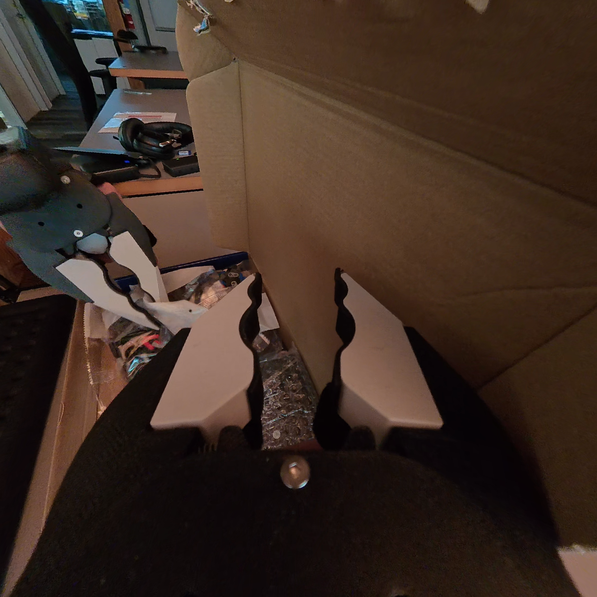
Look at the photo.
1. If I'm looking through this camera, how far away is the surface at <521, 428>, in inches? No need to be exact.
About 3 in.
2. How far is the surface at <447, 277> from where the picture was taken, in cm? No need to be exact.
About 9 cm.
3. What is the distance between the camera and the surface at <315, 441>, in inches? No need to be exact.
About 9 in.
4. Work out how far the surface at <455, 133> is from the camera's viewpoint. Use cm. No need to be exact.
About 7 cm.
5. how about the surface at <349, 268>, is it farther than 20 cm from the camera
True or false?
False.
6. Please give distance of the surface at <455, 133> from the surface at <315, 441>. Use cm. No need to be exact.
About 25 cm.
